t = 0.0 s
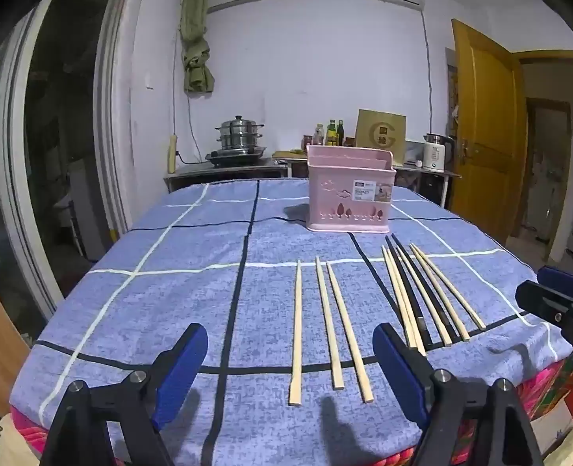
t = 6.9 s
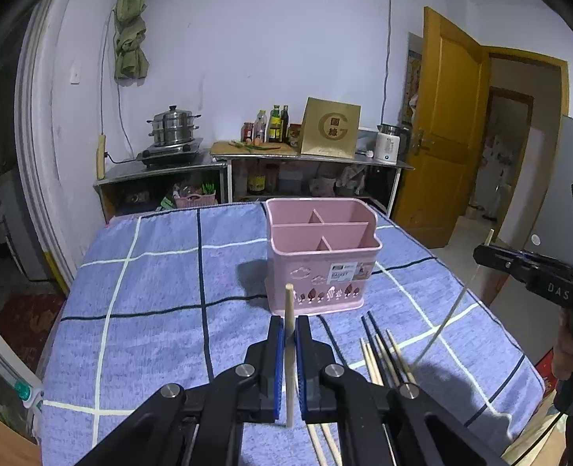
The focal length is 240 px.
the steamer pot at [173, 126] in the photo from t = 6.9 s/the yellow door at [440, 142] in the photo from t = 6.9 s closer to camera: the steamer pot
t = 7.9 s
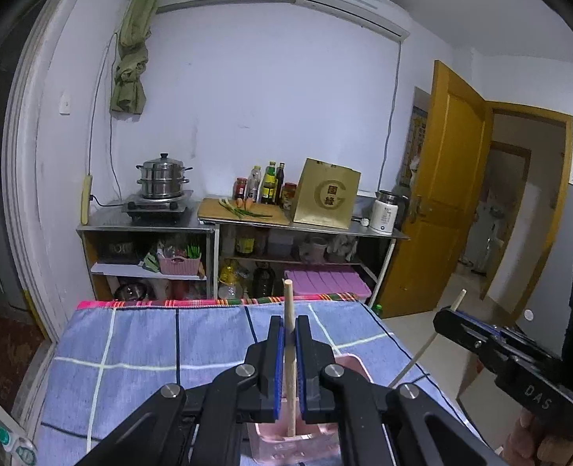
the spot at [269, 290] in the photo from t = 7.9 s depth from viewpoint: 1.7 metres
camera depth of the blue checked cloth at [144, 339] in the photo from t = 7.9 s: 0.4 metres
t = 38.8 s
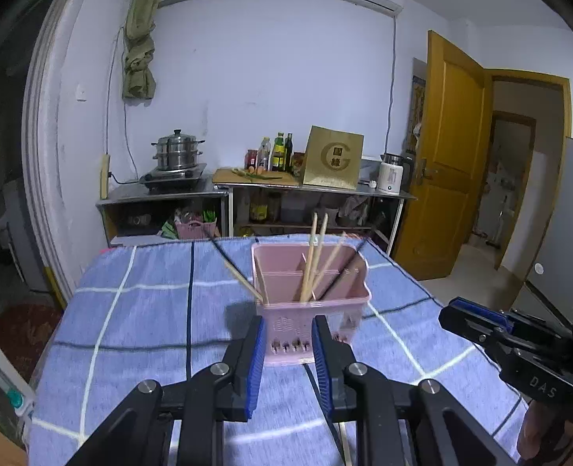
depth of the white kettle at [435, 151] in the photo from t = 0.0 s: 1.2 metres
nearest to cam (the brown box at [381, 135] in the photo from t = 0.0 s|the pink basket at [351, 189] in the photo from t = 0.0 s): the pink basket
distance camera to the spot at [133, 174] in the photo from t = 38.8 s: 1.4 metres
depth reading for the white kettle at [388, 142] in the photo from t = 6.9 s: 1.3 metres
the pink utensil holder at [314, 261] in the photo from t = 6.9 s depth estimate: 0.3 metres
